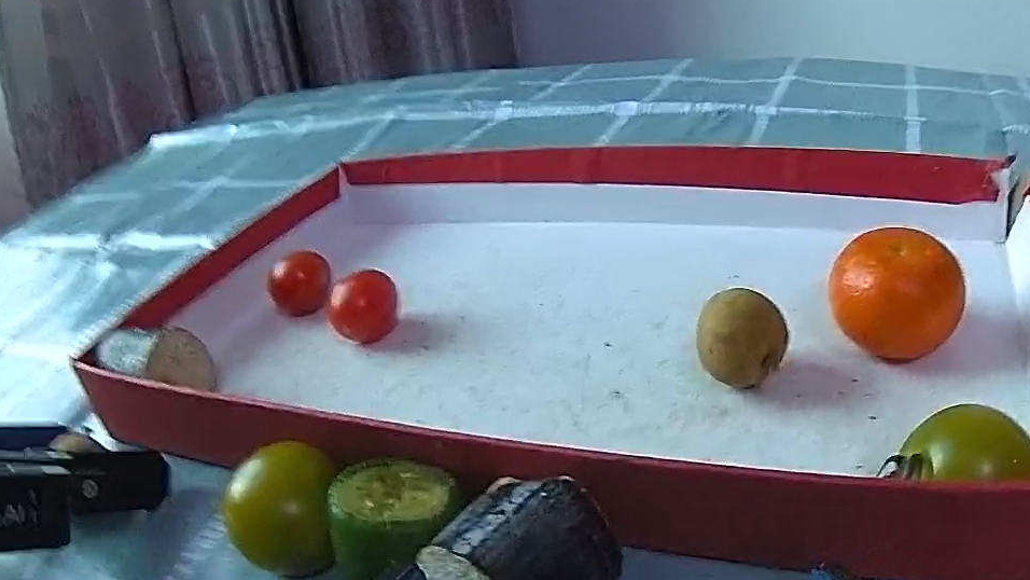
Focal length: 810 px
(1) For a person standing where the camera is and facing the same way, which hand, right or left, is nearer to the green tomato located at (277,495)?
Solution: Left.
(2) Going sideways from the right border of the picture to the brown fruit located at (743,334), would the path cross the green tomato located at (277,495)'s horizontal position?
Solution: No.
